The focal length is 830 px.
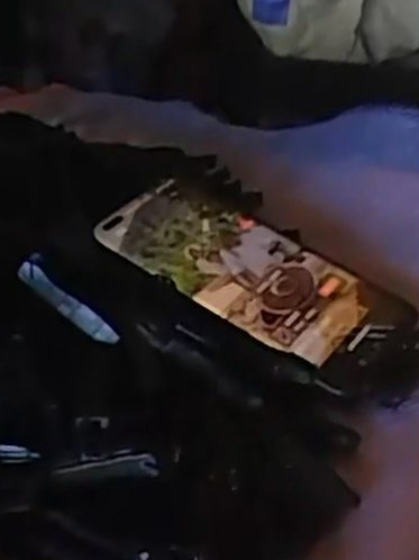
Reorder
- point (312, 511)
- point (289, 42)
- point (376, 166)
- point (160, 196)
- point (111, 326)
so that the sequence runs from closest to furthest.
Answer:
1. point (312, 511)
2. point (111, 326)
3. point (160, 196)
4. point (376, 166)
5. point (289, 42)

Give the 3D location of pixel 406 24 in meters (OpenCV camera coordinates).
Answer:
(0.288, -0.369, 1.251)

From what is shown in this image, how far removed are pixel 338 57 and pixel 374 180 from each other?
73.3 cm

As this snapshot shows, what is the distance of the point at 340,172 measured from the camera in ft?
1.759

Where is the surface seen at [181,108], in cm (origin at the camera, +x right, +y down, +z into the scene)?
(-2.1, -12.8, 65.0)

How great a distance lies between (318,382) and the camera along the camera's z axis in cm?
37.5

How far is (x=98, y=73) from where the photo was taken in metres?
1.260

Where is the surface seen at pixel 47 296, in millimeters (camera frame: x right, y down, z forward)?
(-68, 7, 355)

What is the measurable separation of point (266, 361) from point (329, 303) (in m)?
0.064

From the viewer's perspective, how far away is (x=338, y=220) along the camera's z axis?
1.666ft

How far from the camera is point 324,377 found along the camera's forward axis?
37.8cm

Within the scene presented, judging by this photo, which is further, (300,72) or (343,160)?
(300,72)

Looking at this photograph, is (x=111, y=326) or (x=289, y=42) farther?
(x=289, y=42)

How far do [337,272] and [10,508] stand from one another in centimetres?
22.1

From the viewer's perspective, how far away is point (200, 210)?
45.9cm

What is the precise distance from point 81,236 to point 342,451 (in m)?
0.168

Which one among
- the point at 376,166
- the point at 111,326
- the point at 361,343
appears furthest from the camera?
the point at 376,166

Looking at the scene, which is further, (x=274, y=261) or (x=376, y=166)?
(x=376, y=166)

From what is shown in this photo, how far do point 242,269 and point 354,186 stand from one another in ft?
0.441

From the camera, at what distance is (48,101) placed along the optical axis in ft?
2.257

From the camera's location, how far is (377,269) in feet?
1.525

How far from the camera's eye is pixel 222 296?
16.32 inches
